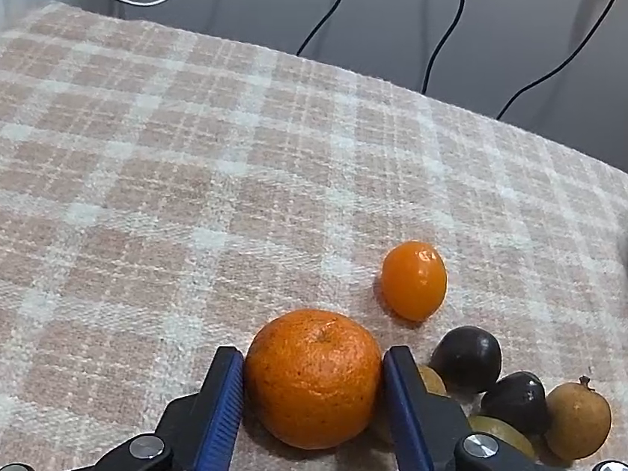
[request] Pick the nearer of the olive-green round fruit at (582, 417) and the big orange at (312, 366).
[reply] big orange
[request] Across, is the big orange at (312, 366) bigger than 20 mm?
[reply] Yep.
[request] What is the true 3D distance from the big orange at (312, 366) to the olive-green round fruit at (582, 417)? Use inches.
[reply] 3.9
